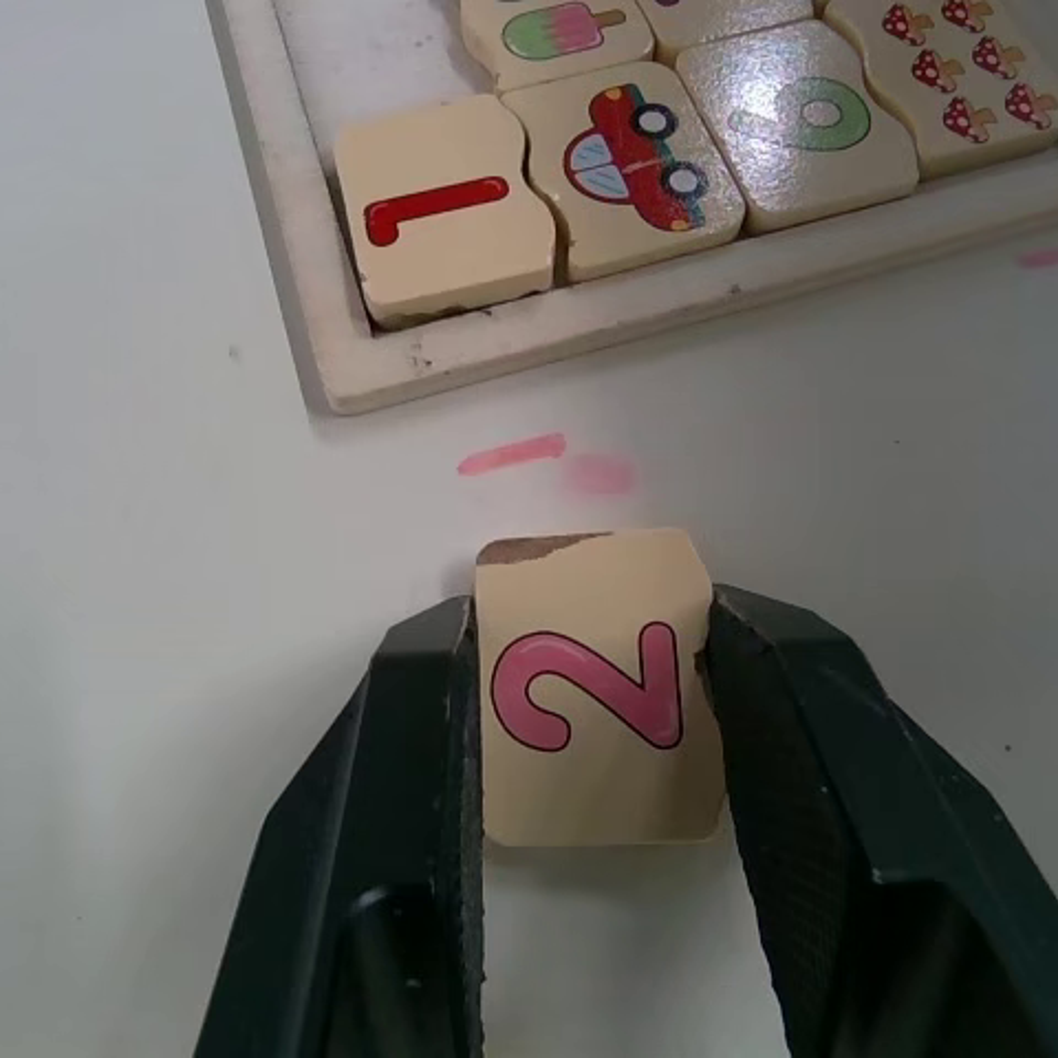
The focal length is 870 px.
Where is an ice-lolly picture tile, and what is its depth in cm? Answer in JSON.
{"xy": [450, 230], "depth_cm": 12.3}
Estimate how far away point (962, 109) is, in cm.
13.1
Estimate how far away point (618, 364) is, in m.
0.121
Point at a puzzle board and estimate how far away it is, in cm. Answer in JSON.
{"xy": [314, 67], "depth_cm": 14.2}
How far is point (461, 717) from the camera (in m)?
0.078
